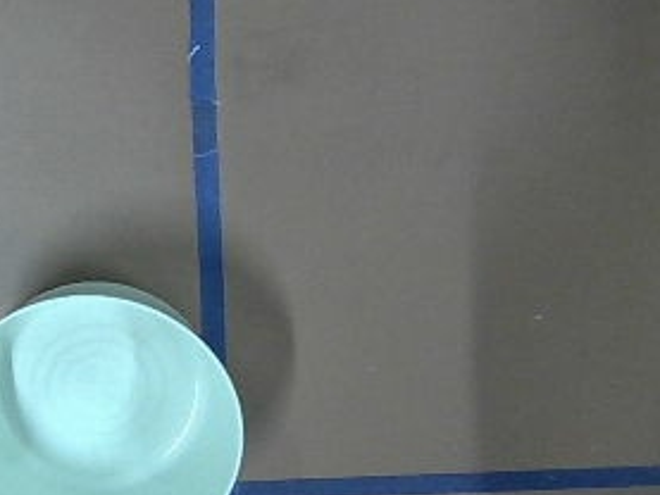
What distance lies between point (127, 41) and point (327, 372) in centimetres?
16.5

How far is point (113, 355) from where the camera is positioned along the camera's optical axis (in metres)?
0.468

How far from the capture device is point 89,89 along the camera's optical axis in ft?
1.415

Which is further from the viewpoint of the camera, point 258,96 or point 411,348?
point 411,348

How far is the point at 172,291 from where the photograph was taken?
464 mm

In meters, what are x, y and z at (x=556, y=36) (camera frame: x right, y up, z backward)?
(0.089, 0.084, -0.448)

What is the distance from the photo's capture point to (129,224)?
45.2cm

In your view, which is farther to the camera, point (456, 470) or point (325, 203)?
point (456, 470)

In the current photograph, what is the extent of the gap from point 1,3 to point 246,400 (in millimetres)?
198

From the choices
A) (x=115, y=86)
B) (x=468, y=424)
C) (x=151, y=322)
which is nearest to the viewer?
(x=115, y=86)

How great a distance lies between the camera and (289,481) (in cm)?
50.0

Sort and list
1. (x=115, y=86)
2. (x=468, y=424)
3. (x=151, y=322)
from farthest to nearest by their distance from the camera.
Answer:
(x=468, y=424)
(x=151, y=322)
(x=115, y=86)

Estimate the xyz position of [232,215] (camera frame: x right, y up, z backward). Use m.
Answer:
(-0.040, 0.013, -0.456)

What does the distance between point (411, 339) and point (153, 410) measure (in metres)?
0.114

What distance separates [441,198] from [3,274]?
18.4cm

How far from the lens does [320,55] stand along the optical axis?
0.439 m

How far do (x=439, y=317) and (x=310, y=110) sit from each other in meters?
0.106

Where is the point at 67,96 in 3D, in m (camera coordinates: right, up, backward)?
(-0.104, 0.060, -0.431)

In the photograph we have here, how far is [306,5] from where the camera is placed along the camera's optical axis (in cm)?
43.2

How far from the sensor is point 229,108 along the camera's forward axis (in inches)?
17.37

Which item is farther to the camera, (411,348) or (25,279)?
(411,348)

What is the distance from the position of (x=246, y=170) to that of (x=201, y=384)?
0.094 meters

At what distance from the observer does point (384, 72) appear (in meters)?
0.444
